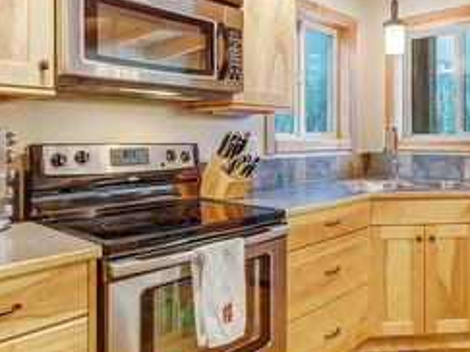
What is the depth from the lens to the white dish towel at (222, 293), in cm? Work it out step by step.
Edges: (217, 241), (220, 347)
Real size parallel to the image plane ~ 34.5 cm
Apparent size = sqrt((220 - 217)**2 + (347 - 241)**2) = 106 px
Focal length ~ 460 px
Depth = focal length * real size / apparent size = 460 * 34.5 / 106 = 149.7 cm
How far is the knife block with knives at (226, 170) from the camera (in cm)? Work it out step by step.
Edges: (230, 131), (230, 199)
Real size parallel to the image plane ~ 33.3 cm
Apparent size = 199 - 131 = 68 px
Depth = focal length * real size / apparent size = 460 * 33.3 / 68 = 225.3 cm
